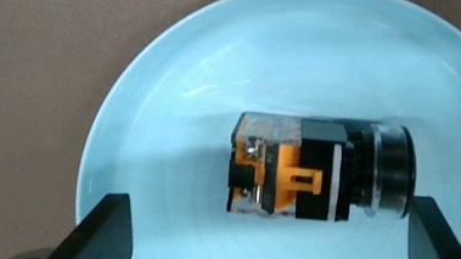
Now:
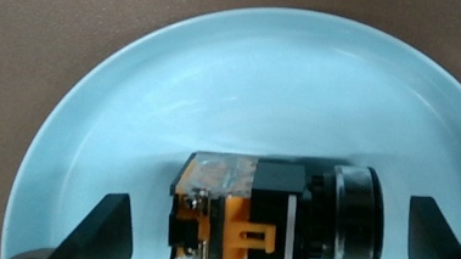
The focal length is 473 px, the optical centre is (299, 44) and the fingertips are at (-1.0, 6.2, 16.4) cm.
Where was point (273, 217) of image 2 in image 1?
[320, 163]
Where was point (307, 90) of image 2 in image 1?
[346, 58]
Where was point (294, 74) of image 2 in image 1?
[335, 44]
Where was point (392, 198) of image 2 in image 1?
[421, 155]
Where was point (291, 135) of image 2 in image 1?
[331, 98]
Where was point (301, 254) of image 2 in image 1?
[344, 196]
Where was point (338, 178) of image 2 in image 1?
[375, 134]
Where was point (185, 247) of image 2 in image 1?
[241, 189]
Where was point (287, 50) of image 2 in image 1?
[329, 22]
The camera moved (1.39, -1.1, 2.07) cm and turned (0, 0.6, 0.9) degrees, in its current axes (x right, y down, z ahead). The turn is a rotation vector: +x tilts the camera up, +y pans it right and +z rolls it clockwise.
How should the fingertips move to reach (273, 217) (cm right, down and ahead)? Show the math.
Same point in image 1: (320, 163)
Lens distortion: small
With the camera's turn undone = (320, 163) rotated by (0, -0.6, -0.9) degrees = (317, 163)
Parallax in y = 163 - 217 = -54 px
Pixels from centre = 163 - 44 = 119 px
Depth = (focal length * move down - pixels from centre * move ahead) / parallax = (473 * (-1.1) - 119 * 2.07) / (-54) = (-520.3 - 246.33) / (-54) = -766.63 / (-54) = 14.2 cm
Right of the camera = (x - centre x) * depth / focal length = (273 - 299) * 14.2 / 473 = -0.8 cm
Down from the camera = (y - centre y) * depth / focal length = (217 - 44) * 14.2 / 473 = 5.2 cm
From the fingertips = (right, down, depth) - fingertips = (-0.8, 5.2, 14.2) - (-1.0, 6.2, 16.4) = (0.2, -1.0, -2.2) cm
Is that point where the fingertips would close? maybe
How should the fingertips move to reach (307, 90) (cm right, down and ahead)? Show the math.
Same point in image 1: (346, 58)
Lens distortion: small
With the camera's turn undone = (346, 58) rotated by (0, -0.6, -0.9) degrees = (341, 57)
Parallax in x = 341 - 307 = 34 px
Pixels from centre = 341 - 299 = 42 px
Depth = (focal length * move right - pixels from centre * move ahead) / parallax = (473 * 1.39 - 42 * 2.07) / 34 = (657.47 - 86.94) / 34 = 570.53 / 34 = 16.8 cm
Right of the camera = (x - centre x) * depth / focal length = (307 - 299) * 16.8 / 473 = 0.3 cm
Down from the camera = (y - centre y) * depth / focal length = (90 - 44) * 16.8 / 473 = 1.6 cm
From the fingertips = (right, down, depth) - fingertips = (0.3, 1.6, 16.8) - (-1.0, 6.2, 16.4) = (1.3, -4.6, 0.4) cm
Is that point where the fingertips would close? no
